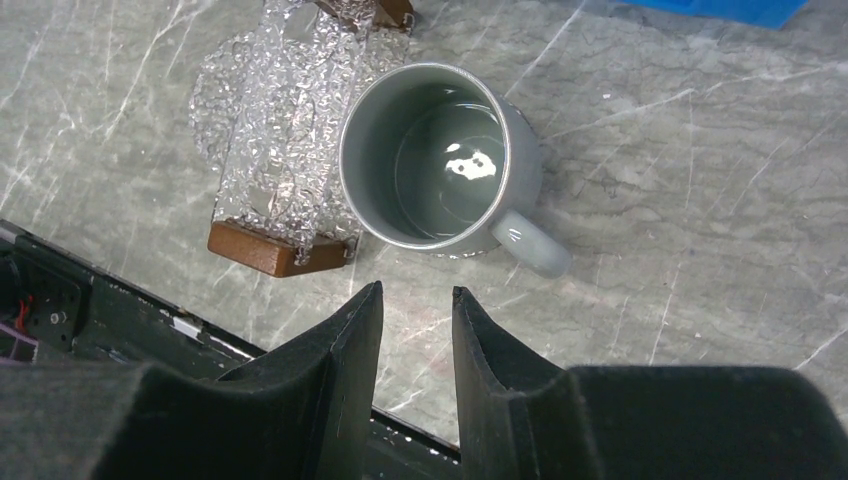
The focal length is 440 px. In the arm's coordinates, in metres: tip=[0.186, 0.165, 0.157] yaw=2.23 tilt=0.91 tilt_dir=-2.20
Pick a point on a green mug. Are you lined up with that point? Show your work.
Green mug: at (440, 154)
Spot straight below the gripper: (499, 264)
Error right in the image ~ -0.038 m
Error up in the image ~ 0.074 m
Image right, in the arm's axes = (cos(yaw), sin(yaw)) = (cos(2.23), sin(2.23)) = (-0.612, 0.790)
Image up, in the arm's axes = (-sin(yaw), cos(yaw)) = (-0.790, -0.612)
Move = error right * image right + error up * image up = -0.038 * (-0.612, 0.790) + 0.074 * (-0.790, -0.612) = (-0.035, -0.075) m
New position = tip + move = (0.186, 0.165) + (-0.035, -0.075) = (0.151, 0.090) m
Distance to move = sqrt((-0.035)**2 + (-0.075)**2) = 0.083 m
Lined up (within 0.02 m)? 0.083 >= 0.02, so no
